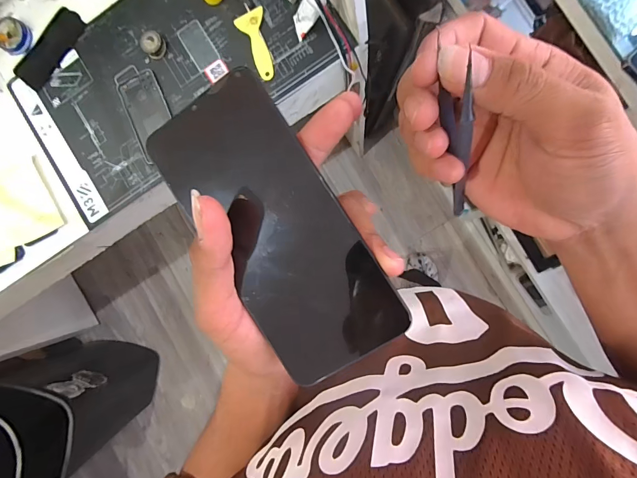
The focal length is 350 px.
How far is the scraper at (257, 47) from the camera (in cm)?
61.5
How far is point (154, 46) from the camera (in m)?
0.615
